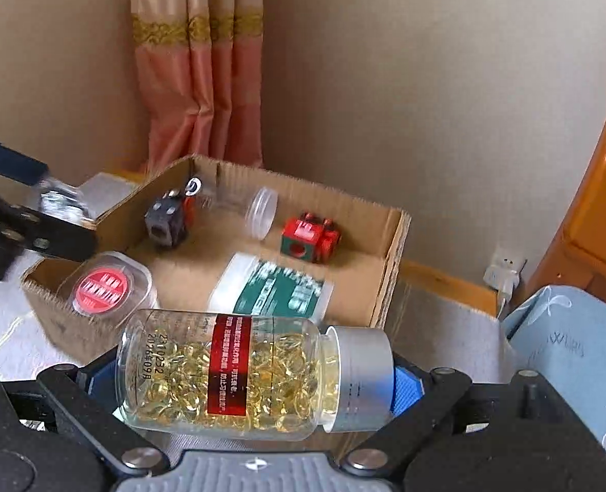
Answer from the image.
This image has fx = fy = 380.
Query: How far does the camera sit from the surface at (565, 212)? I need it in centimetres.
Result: About 72.3cm
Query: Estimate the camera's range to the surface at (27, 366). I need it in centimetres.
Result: About 24.7cm
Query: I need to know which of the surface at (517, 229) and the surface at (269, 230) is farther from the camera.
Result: The surface at (517, 229)
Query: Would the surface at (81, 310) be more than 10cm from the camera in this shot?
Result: Yes
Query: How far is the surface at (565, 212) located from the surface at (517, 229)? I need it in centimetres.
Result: About 13.0cm
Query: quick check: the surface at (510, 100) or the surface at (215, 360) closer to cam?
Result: The surface at (215, 360)
